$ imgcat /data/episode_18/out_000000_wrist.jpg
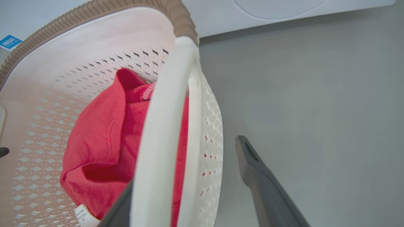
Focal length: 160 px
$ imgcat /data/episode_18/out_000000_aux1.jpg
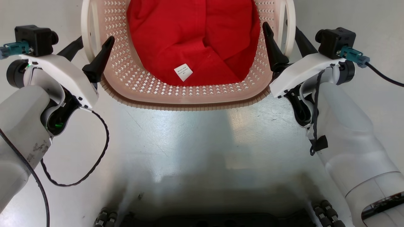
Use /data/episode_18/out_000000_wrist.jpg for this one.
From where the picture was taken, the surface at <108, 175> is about 14 cm away.
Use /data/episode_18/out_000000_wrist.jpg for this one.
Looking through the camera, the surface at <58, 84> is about 19 cm away.
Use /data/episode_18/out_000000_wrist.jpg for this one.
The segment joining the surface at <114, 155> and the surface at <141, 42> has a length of 11 cm.
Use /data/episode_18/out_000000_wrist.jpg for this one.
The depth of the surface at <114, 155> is 14 cm.
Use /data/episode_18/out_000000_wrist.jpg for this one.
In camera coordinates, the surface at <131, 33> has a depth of 14 cm.
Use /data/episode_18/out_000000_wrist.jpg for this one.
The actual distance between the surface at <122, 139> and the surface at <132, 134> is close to 1 cm.
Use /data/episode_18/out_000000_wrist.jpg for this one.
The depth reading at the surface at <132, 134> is 15 cm.
